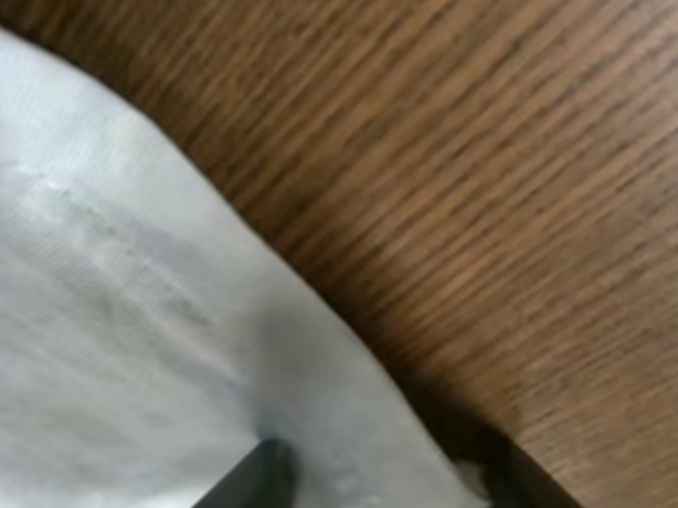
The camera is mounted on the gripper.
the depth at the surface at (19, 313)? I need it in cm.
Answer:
9.1 cm
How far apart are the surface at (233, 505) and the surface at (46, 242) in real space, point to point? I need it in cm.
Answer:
4.3 cm
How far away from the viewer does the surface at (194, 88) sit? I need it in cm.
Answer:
6.8 cm
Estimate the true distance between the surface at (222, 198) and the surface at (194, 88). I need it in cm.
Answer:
1.4 cm
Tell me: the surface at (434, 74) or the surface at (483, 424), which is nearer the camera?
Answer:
the surface at (434, 74)
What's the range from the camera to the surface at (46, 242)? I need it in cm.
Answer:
8.3 cm
